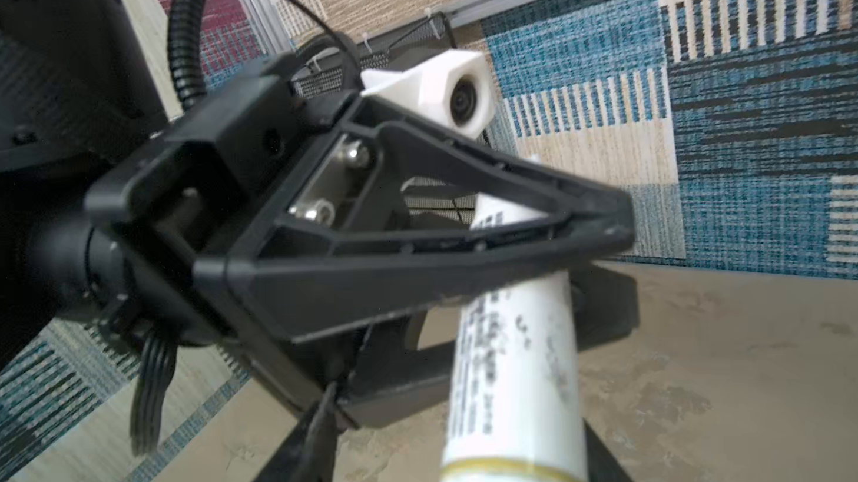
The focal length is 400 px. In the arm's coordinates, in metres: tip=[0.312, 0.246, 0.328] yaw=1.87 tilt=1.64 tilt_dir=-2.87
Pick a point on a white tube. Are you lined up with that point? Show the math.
White tube: pixel (500, 461)
Going straight down, the gripper lands: below the picture
Offset right in the picture ≈ 0.018 m
Offset up in the picture ≈ -0.026 m, ignoring height (the point only appears above the landing spot because of the viewpoint)
Picture right, in the arm's axes = (cos(yaw), sin(yaw)) = (cos(1.87), sin(1.87)) = (-0.295, 0.956)
Picture up, in the arm's axes = (-sin(yaw), cos(yaw)) = (-0.956, -0.295)
Move = offset right · picture right + offset up · picture up = 0.018 · (-0.295, 0.956) + (-0.026) · (-0.956, -0.295) = (0.020, 0.025) m
Goal = tip + move = (0.312, 0.246) + (0.020, 0.025) = (0.332, 0.271) m
Length of the move = √(0.020² + 0.025²) = 0.032 m
Lined up (within 0.02 m)? 0.032 ≥ 0.02, so no
